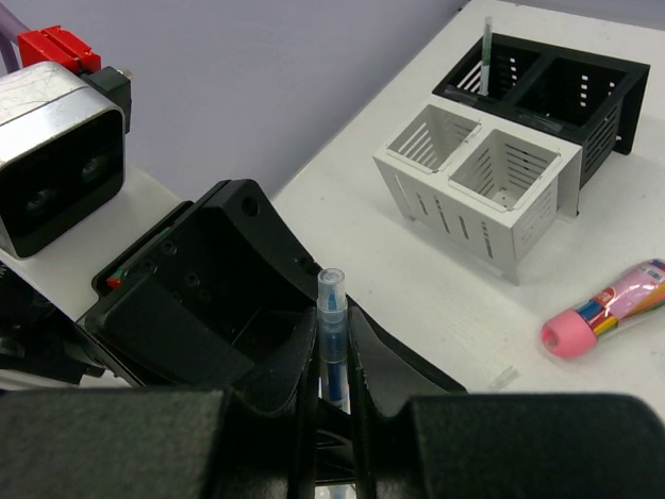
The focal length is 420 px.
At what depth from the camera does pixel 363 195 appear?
639 millimetres

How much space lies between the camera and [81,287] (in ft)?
0.462

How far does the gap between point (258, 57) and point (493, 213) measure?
0.434m

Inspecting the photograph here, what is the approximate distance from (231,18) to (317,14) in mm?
144

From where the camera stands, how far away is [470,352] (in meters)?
0.461

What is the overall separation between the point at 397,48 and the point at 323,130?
206 millimetres

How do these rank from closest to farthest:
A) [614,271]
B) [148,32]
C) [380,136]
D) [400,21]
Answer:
[614,271] < [148,32] < [380,136] < [400,21]

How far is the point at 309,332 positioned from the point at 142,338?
0.050 meters

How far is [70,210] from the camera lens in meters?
0.136

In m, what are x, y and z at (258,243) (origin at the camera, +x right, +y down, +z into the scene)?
(-0.027, -0.002, 0.156)

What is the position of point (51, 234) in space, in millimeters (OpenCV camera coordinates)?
(-92, -5, 137)

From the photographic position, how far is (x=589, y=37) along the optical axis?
60.2 centimetres

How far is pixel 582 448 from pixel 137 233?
0.512 feet

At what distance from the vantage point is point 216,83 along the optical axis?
610mm

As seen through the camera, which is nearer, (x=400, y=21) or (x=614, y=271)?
(x=614, y=271)

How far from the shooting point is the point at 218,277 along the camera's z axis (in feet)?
0.531

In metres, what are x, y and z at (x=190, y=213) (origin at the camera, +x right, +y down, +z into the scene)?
(-0.052, -0.013, 0.154)

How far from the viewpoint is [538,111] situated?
0.473 metres

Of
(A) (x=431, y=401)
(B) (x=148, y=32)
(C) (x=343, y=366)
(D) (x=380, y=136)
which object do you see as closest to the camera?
(A) (x=431, y=401)

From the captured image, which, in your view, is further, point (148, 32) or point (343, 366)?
point (148, 32)

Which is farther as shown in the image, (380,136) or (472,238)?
(380,136)

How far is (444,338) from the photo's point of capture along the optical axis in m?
0.481

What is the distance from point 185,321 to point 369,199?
51.8 centimetres
